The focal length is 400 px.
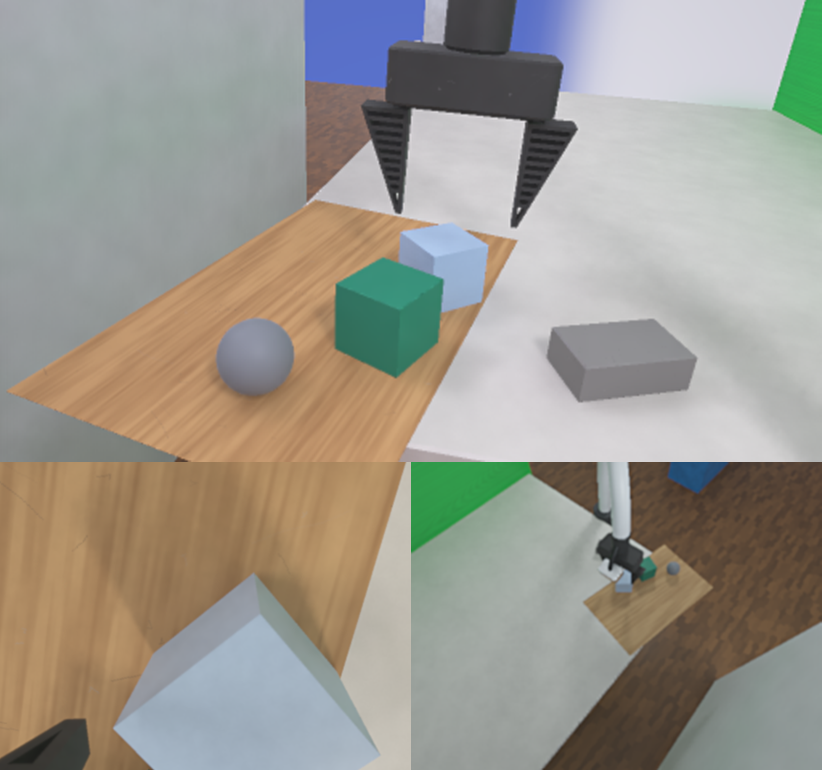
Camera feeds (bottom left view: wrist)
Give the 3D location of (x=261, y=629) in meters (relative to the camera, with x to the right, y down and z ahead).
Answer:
(0.014, 0.003, 0.098)

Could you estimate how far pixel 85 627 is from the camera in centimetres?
15.7

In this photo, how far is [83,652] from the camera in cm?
16.0

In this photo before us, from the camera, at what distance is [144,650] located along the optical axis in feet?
0.52

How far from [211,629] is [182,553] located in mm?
38

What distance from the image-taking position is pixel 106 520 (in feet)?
0.47

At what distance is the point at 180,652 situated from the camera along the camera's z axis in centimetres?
12.6

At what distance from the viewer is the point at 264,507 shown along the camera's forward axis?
137mm

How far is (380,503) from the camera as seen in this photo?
0.437 feet

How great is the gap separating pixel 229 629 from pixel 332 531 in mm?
60

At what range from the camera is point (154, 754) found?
11.2 cm

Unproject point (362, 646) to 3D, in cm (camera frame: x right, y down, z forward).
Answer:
(5.9, 1.1, 15.0)

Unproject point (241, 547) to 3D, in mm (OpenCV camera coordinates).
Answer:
(13, -25, 142)

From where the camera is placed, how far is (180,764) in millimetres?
112
